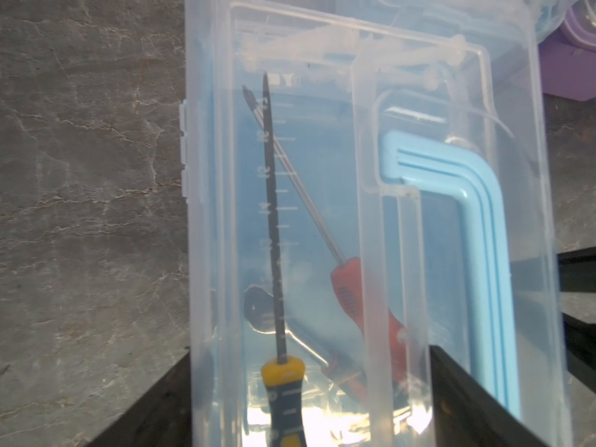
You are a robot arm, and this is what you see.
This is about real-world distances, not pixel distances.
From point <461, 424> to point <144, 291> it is 19.2cm.
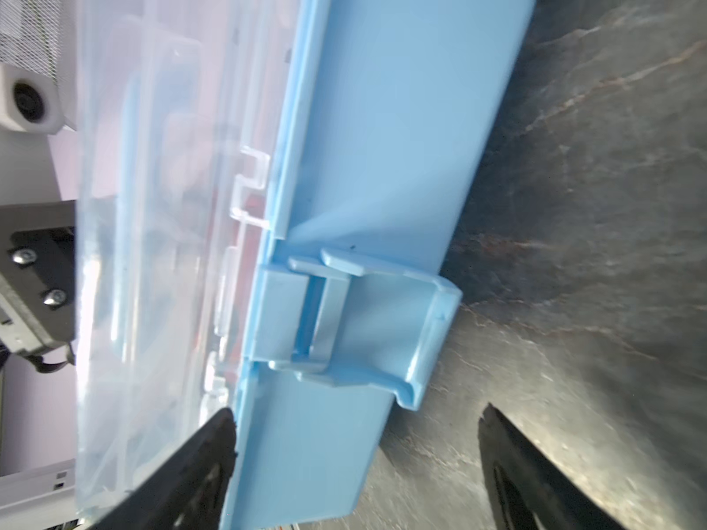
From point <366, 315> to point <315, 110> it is 6.1cm.
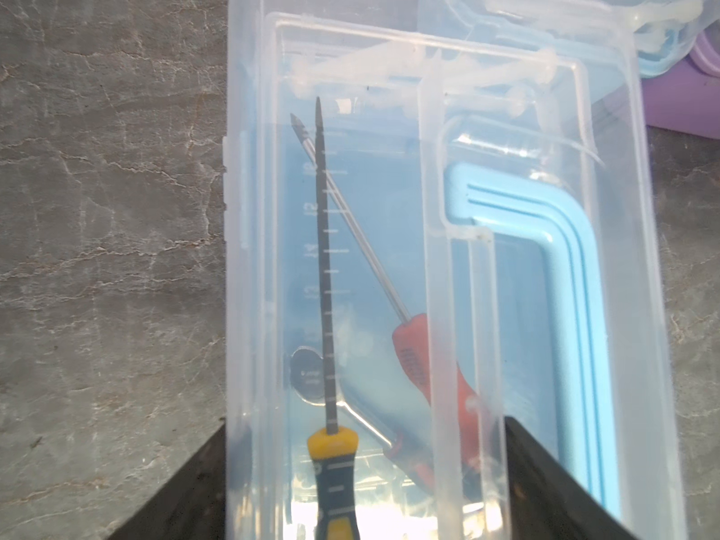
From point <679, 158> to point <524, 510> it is 34.6cm.
